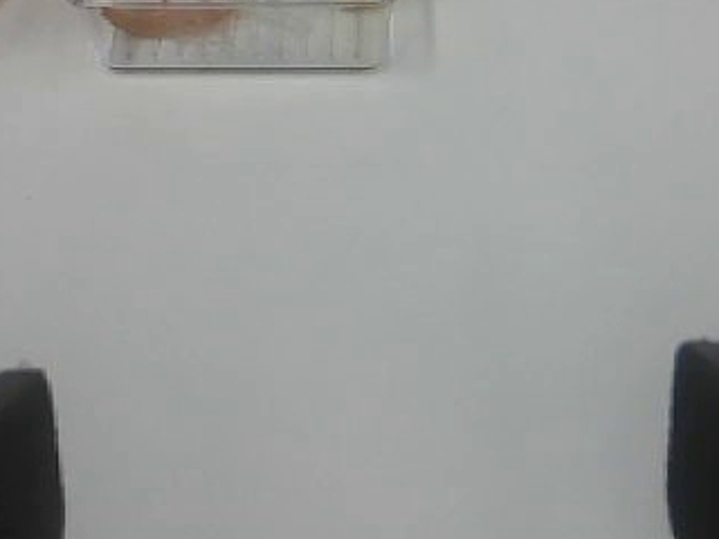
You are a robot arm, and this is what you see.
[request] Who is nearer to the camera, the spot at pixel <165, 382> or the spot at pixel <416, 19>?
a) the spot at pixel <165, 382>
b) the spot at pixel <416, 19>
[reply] a
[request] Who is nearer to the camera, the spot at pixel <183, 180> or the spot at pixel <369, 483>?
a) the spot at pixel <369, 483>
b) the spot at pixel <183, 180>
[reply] a
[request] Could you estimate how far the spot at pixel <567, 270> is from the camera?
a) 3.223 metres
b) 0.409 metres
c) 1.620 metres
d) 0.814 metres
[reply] b
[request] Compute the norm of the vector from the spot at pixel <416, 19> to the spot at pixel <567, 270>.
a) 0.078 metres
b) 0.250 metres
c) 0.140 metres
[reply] c
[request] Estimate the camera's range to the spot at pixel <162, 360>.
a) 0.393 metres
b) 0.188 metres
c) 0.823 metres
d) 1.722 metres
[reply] a
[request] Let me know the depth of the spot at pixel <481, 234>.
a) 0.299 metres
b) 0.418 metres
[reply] b
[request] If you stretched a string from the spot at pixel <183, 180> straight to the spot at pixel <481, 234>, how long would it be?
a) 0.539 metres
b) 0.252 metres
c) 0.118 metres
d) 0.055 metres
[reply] c
